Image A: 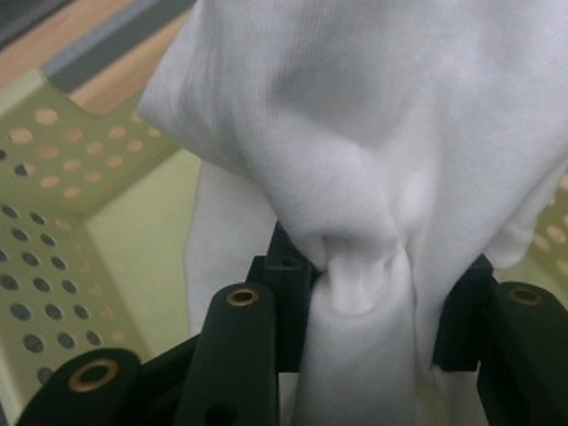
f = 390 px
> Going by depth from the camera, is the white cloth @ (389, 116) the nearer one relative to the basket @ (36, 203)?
Yep.
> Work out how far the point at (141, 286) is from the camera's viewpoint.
It's roughly 9.1 in from the lens.
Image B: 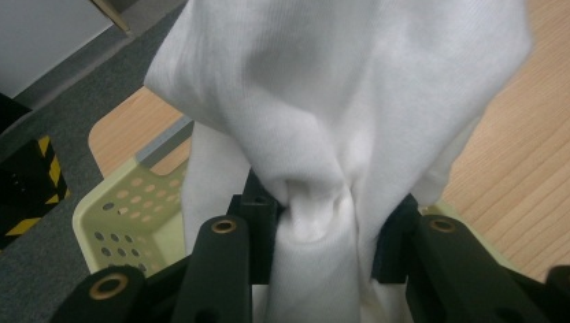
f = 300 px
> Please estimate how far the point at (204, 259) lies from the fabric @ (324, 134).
Looks like 1.7 in.
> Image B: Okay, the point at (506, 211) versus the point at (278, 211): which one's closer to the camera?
the point at (278, 211)
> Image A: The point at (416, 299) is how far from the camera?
Roughly 3.1 in from the viewpoint.
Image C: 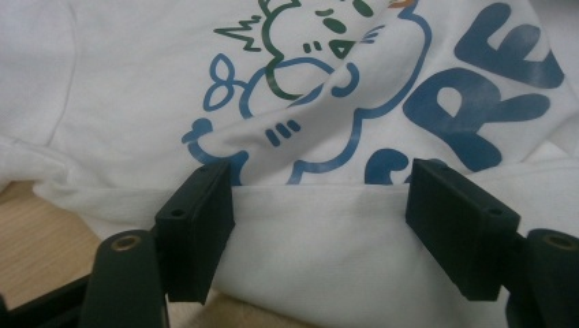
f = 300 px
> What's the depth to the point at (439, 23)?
The point at (439, 23) sits about 5.4 in away.
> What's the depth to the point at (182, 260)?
Roughly 2.7 in from the viewpoint.
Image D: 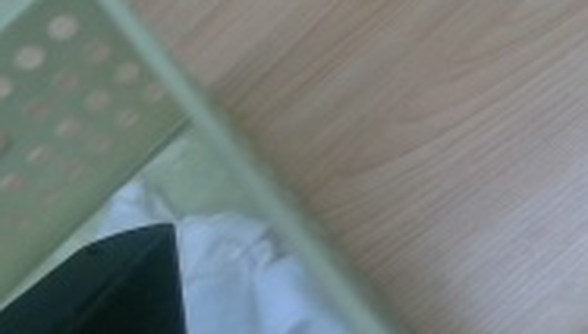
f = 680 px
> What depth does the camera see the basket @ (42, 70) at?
9.9 in.
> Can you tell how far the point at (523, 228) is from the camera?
Roughly 8.7 in from the viewpoint.
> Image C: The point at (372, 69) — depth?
Approximately 4.7 in.
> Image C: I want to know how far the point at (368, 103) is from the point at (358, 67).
Approximately 0.6 in.
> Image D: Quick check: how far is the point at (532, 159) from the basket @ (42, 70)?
Estimated: 6.7 in.
